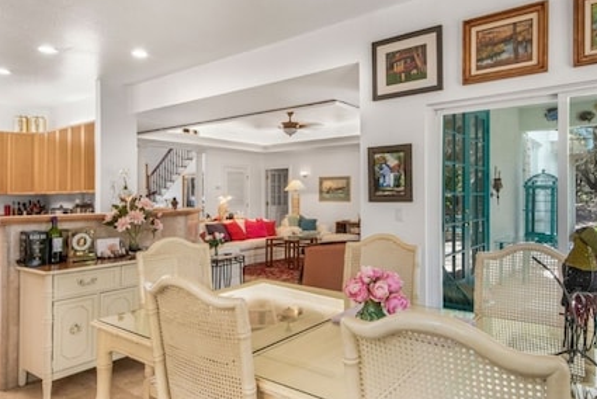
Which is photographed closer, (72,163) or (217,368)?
(217,368)

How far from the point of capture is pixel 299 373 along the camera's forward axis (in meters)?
1.43

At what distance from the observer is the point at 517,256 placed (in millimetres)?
2105

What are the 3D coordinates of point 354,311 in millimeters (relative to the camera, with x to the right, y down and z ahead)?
(268, 527, 2005)

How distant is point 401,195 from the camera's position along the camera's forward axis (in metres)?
3.06

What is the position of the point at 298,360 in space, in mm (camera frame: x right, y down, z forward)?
(2, 579, 1536)

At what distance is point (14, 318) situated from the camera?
3.18 m

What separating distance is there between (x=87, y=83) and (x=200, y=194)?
5.06 m

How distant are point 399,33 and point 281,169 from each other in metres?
8.40

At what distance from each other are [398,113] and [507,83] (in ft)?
2.47

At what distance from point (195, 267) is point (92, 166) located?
134 inches

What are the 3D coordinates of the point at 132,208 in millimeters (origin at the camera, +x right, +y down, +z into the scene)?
(-1398, 77, 3640)

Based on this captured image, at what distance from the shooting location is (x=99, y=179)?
4883 millimetres

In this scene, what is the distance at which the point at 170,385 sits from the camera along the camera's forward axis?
1.51 meters

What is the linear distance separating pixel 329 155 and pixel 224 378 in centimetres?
932

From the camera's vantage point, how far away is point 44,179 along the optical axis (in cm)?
602

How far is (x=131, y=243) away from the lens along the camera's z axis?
3.73m

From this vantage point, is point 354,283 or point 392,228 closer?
point 354,283

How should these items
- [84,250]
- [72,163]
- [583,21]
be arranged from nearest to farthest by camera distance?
[583,21]
[84,250]
[72,163]

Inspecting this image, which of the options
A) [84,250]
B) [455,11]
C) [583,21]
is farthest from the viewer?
[84,250]

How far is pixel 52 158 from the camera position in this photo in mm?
5892

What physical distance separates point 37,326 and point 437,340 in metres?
3.07
